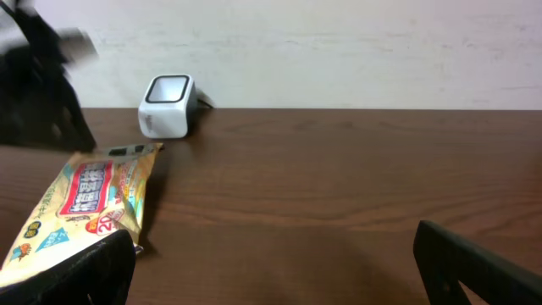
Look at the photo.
(1) Determine if the end effector, advanced 32 cm along its pointing direction, would still be short of the packet at (94, 199).
1: Yes
2: No
Solution: 2
(2) How far left or right of the fingertips is the packet at (94, 199)?
1: right by 19.9 cm
2: left by 19.9 cm
Solution: 2
